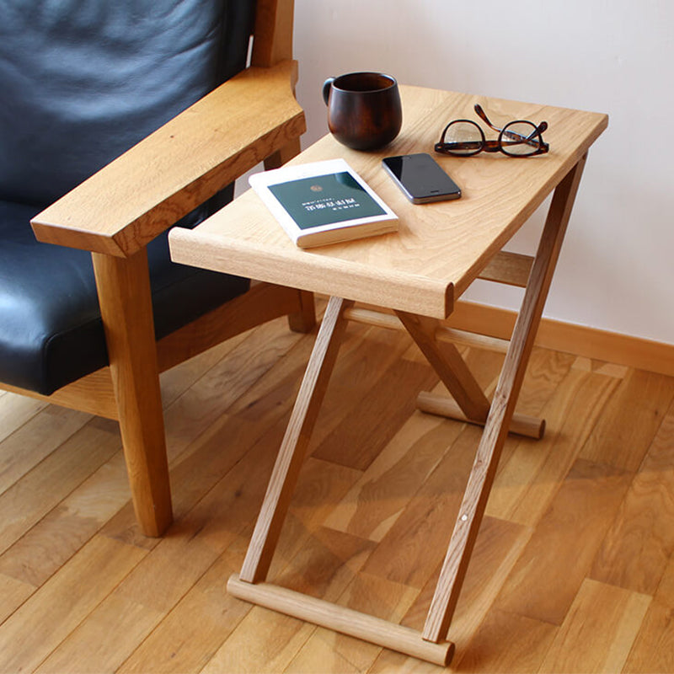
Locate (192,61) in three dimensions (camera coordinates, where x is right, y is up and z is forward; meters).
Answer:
(-0.26, 0.49, 1.68)

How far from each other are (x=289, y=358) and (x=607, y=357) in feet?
2.31

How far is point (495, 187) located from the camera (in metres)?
1.27

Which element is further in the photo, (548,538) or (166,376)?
(166,376)

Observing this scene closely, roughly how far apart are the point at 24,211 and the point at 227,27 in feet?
1.68

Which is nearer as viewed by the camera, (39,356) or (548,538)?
(39,356)

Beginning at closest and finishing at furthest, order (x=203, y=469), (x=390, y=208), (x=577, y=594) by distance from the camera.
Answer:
(x=390, y=208) < (x=577, y=594) < (x=203, y=469)

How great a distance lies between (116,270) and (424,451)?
2.41 feet

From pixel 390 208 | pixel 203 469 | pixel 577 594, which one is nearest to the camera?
pixel 390 208

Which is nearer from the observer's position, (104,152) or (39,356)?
(39,356)

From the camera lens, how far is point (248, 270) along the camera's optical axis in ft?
3.74

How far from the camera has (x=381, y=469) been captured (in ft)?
5.84

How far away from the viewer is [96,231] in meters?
1.30

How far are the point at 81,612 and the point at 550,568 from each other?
0.76 meters

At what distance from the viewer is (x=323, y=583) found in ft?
5.03

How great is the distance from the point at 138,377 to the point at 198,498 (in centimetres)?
34

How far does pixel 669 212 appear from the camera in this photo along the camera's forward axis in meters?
1.92

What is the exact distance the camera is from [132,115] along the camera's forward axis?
68.0 inches

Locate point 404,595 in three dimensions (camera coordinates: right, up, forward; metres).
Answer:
(0.11, -0.41, 1.51)

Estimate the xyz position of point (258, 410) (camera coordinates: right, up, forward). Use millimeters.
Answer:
(-162, -152, 1949)

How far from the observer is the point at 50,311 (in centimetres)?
141

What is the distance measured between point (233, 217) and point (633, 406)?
1.09m

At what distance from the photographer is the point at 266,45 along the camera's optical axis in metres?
1.77
